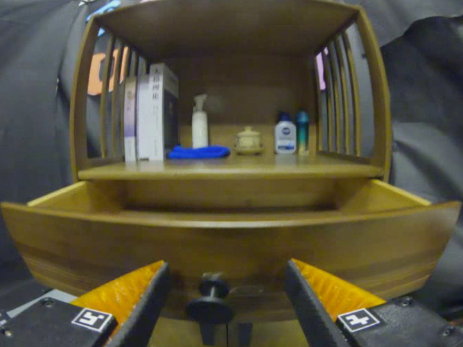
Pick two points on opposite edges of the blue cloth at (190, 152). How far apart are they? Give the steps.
True size ≈ 14.7 cm
Edge pixels: (169, 152), (229, 152)
Apparent size = 229 - 169 = 60 px
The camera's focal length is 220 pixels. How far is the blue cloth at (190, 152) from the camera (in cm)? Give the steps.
Depth = focal length · true size / apparent size = 220 · 14.7 / 60 = 53.9 cm
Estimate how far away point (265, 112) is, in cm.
64.3
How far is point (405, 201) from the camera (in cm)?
21.5
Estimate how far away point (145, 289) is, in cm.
10.1
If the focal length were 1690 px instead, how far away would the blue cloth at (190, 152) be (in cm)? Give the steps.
Depth = focal length · true size / apparent size = 1690 · 14.7 / 60 = 414.1 cm
